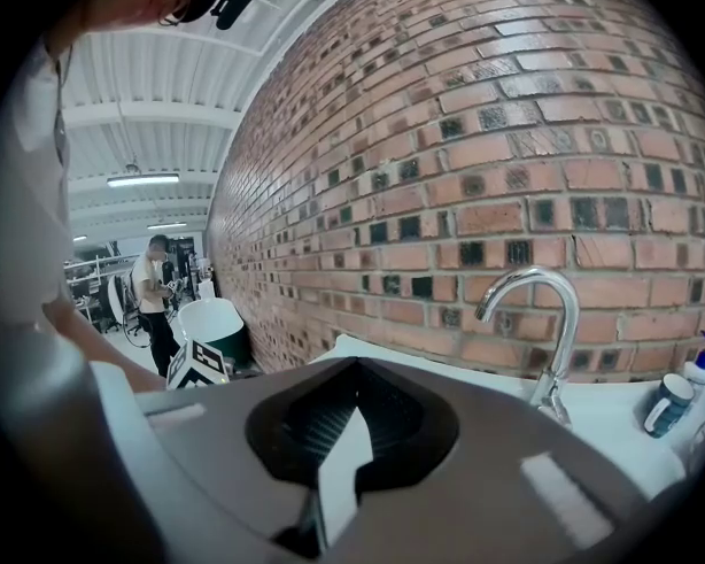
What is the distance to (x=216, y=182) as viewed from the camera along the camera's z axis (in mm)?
2334

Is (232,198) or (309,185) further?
(232,198)

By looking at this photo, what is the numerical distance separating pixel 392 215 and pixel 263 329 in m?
1.222

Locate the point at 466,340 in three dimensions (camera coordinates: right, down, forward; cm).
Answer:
(22.2, 11.7, 29.5)

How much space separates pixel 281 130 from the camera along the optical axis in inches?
24.23

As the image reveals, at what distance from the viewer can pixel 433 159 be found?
0.269 m

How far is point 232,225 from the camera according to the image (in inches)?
56.91

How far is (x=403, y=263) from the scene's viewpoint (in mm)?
362

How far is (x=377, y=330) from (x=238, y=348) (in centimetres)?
171.8

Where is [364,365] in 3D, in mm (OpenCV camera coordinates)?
(7, 50, 98)

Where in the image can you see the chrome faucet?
[570, 321]

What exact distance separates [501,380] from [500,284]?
8.76 inches

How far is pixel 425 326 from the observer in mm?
353

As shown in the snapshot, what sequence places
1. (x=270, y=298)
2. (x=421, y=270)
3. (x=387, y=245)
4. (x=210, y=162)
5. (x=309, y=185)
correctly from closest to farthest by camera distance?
(x=421, y=270), (x=387, y=245), (x=309, y=185), (x=270, y=298), (x=210, y=162)

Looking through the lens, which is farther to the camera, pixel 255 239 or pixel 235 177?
pixel 235 177

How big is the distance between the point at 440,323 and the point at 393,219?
9.45 inches

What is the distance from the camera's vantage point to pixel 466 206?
253 mm

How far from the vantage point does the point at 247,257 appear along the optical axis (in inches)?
46.19
